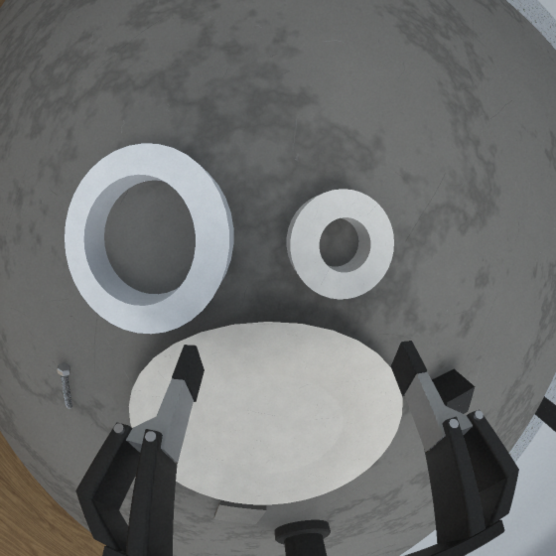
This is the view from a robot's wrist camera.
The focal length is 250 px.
What distance separates the tile at x=239, y=512 from the camera in millimetres? Approx. 218mm.
Distance between the plate at x=276, y=411 and the bolt at x=65, y=372 please
Measure in millimetres. Approx. 192mm.
How far is the plate at x=276, y=411 from me, looking through this camera in millimetres? Approx. 180mm.
Is the gap between the camera and the block at x=455, y=390 smaller than 320mm? Yep.
Is the bolt at x=65, y=372 more than 70mm from where the picture was taken? Yep.
